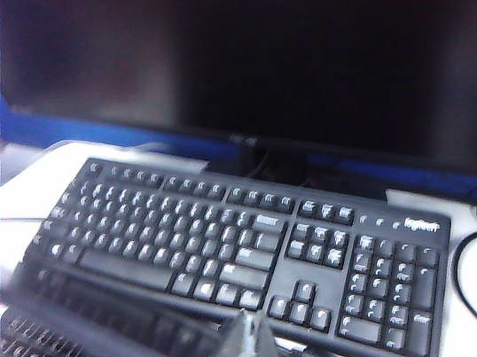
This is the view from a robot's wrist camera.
<question>How broad is the separate black keyboard at pixel <343, 269> (m)?</question>
<answer>0.145 m.</answer>
<question>What's the overall length of the separate black keyboard at pixel <343, 269> (m)?</question>
<answer>0.435 m.</answer>
<question>Which is nearer in depth, the monitor at pixel <420, 58> or the separate black keyboard at pixel <343, 269>?</question>
<answer>The monitor.</answer>
